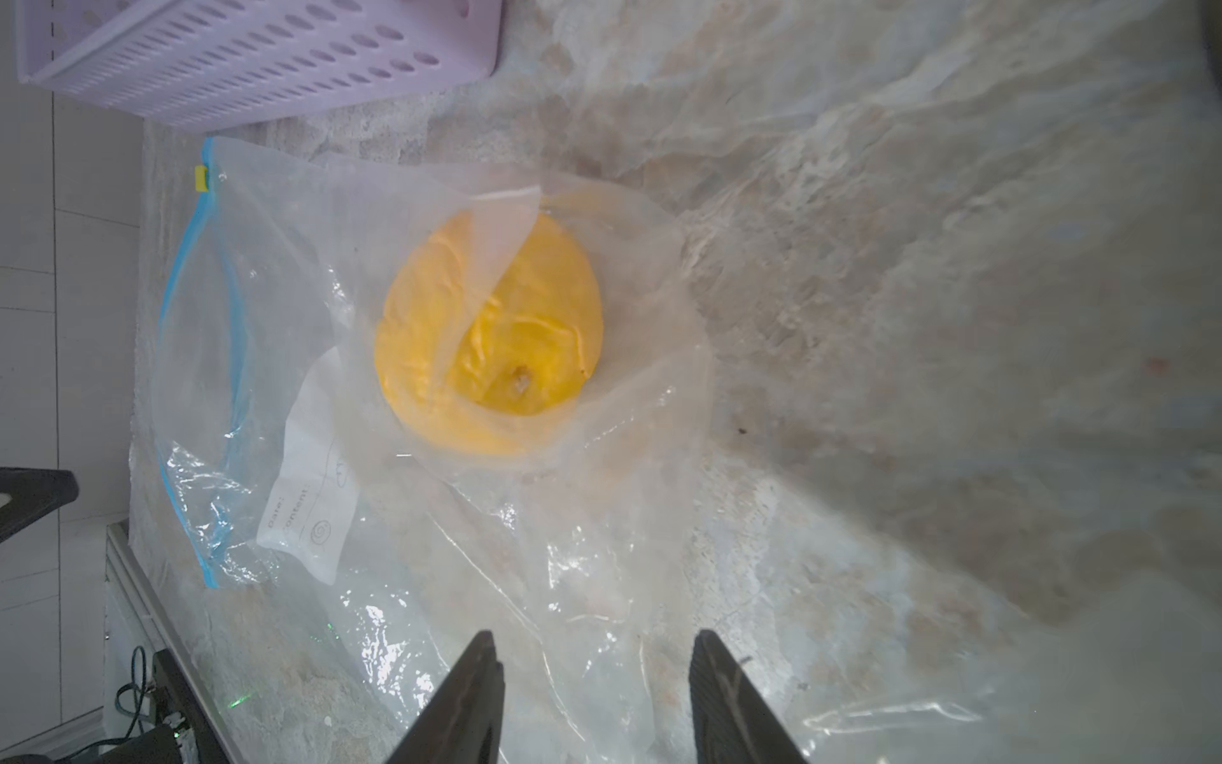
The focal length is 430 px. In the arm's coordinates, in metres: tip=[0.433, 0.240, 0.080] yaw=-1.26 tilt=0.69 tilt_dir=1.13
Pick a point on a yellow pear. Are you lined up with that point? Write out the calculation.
Yellow pear: pixel (489, 332)
Where the gripper would land, going straight down: (687, 560)
Error right in the picture ≈ -0.051 m
Error up in the picture ≈ 0.071 m
Picture right, in the arm's axes = (cos(yaw), sin(yaw)) = (cos(-1.26), sin(-1.26)) = (0.306, -0.952)
Picture up, in the arm's axes = (-sin(yaw), cos(yaw)) = (0.952, 0.306)
Move = error right * picture right + error up * picture up = -0.051 * (0.306, -0.952) + 0.071 * (0.952, 0.306) = (0.052, 0.070) m
New position = tip + move = (0.433, 0.240) + (0.052, 0.070) = (0.485, 0.310) m
Length of the move = sqrt(0.052^2 + 0.070^2) = 0.087 m
Lined up (within 0.02 m)? 0.087 >= 0.02, so no
